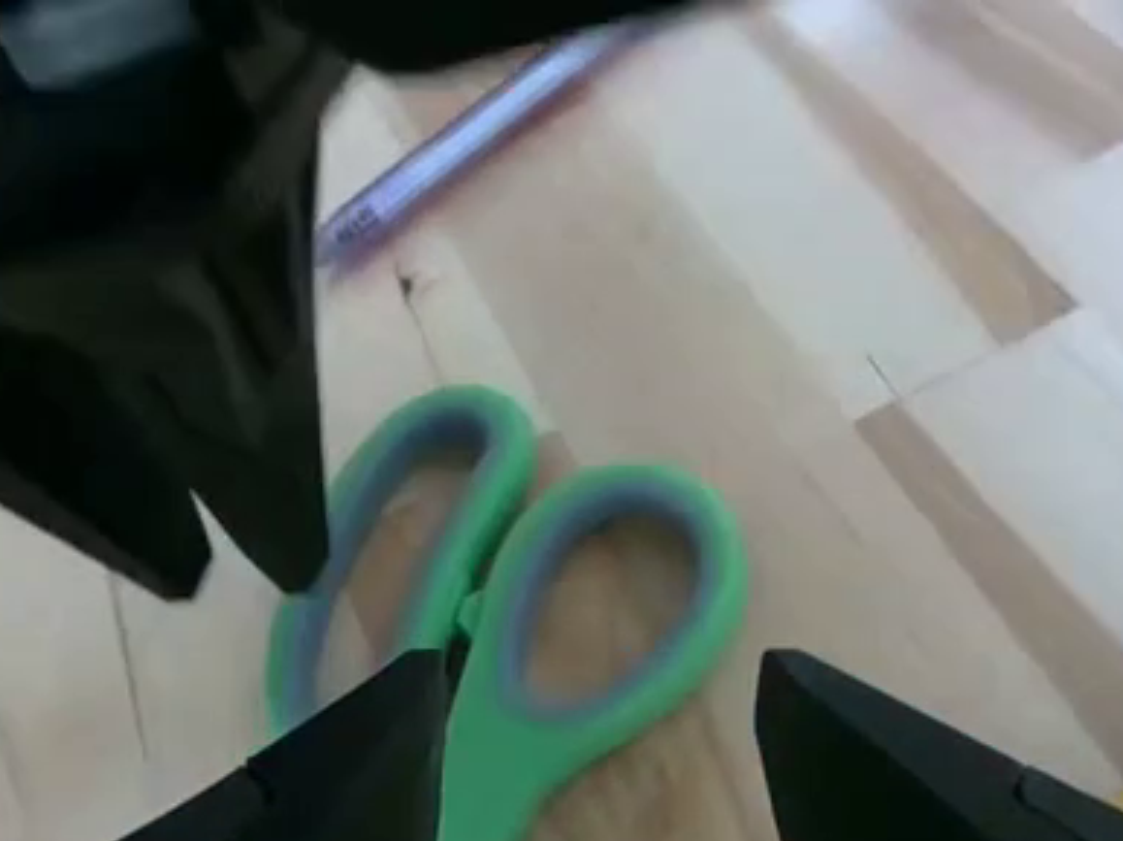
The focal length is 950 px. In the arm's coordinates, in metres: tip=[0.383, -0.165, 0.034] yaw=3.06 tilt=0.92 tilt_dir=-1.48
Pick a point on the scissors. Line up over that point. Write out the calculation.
Scissors: pixel (525, 743)
Where the gripper would land: (648, 785)
Offset right in the picture ≈ -0.018 m
Offset up in the picture ≈ 0.007 m
Picture right, in the arm's axes = (cos(yaw), sin(yaw)) = (cos(3.06), sin(3.06)) = (-0.997, 0.082)
Picture up, in the arm's axes = (-sin(yaw), cos(yaw)) = (-0.082, -0.997)
Move = offset right * picture right + offset up * picture up = -0.018 * (-0.997, 0.082) + 0.007 * (-0.082, -0.997) = (0.017, -0.008) m
Goal = tip + move = (0.383, -0.165) + (0.017, -0.008) = (0.400, -0.173) m
Distance to move = sqrt(0.017^2 + (-0.008)^2) = 0.019 m
Lined up before the move (within 0.02 m)? 0.019 < 0.02, so yes
